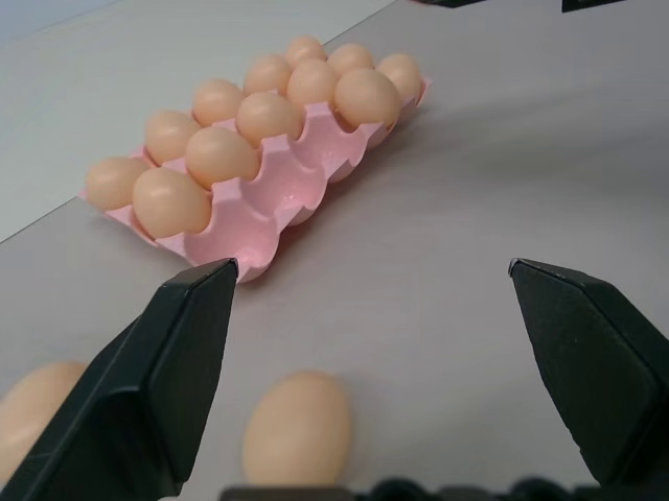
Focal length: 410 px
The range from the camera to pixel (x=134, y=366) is 6 centimeters.
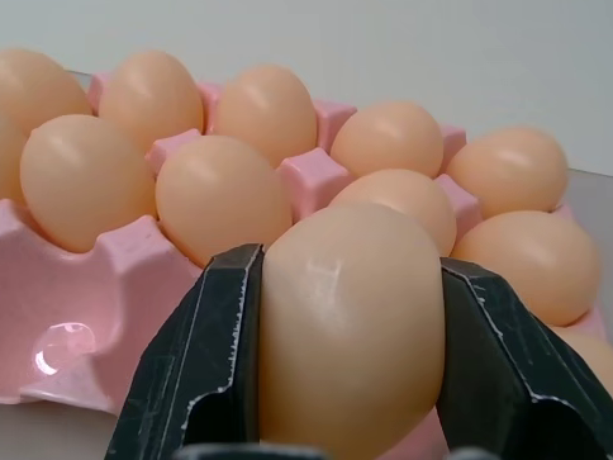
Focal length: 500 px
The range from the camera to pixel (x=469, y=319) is 8 centimeters.
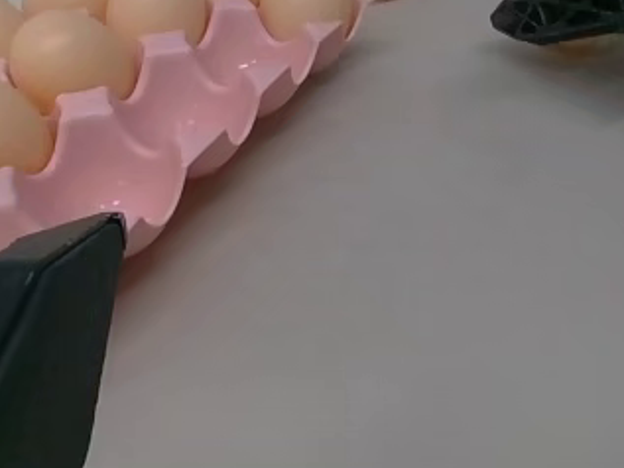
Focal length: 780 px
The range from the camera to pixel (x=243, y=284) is 24 centimeters.
